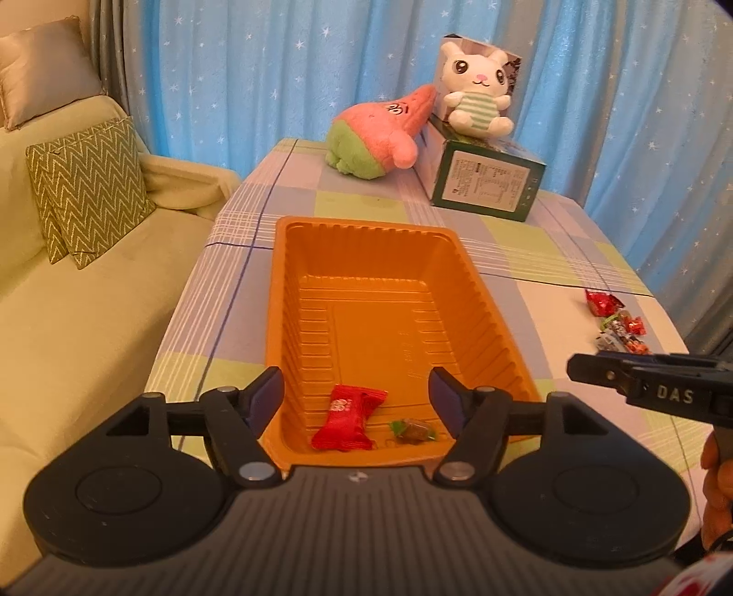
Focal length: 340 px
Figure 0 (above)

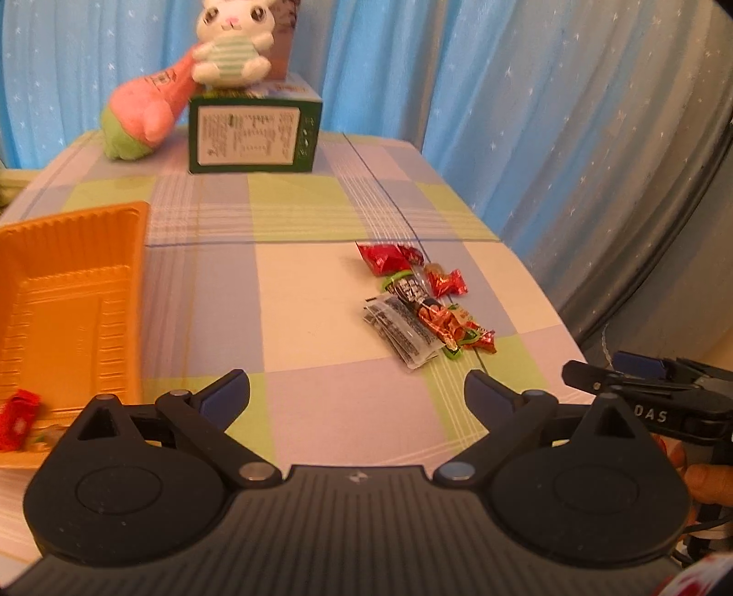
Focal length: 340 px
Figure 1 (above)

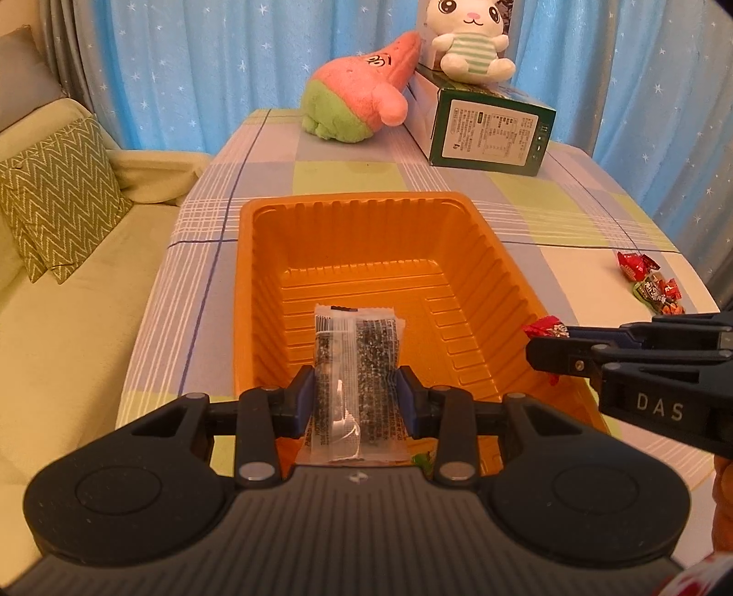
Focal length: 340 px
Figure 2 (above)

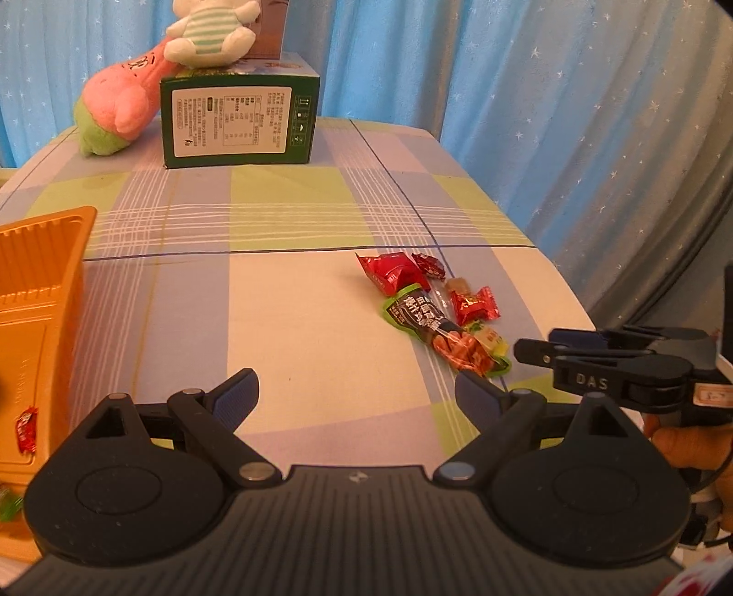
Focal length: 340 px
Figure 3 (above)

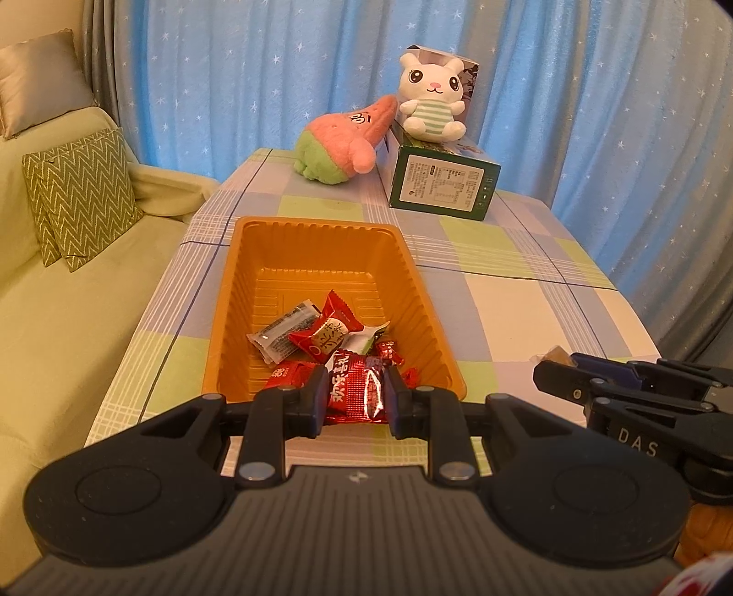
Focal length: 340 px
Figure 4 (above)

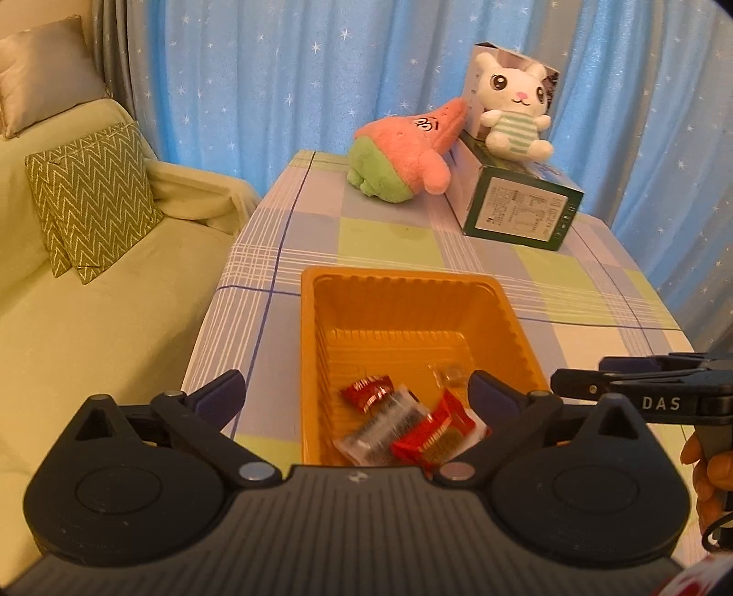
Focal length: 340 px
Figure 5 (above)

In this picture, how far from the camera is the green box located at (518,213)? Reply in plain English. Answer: Roughly 0.509 metres from the viewpoint.
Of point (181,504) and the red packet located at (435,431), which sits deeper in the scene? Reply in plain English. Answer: The red packet located at (435,431), by depth.
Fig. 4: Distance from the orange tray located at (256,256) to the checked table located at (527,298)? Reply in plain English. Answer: It's about 0.408 metres.
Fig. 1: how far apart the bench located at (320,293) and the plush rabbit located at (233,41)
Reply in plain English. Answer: About 0.395 metres, straight-line.
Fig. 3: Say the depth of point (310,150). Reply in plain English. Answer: I'd estimate 0.438 metres.
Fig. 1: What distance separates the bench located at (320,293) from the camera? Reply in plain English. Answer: Close to 0.362 metres.
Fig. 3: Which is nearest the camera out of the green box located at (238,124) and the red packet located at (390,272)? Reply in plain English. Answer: The red packet, by the look of it.
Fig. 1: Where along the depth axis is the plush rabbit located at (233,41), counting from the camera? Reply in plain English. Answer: Depth: 0.380 metres.
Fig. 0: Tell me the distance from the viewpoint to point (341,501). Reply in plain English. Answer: 0.052 metres or so.
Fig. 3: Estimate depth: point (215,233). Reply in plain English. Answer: 0.322 metres from the camera.
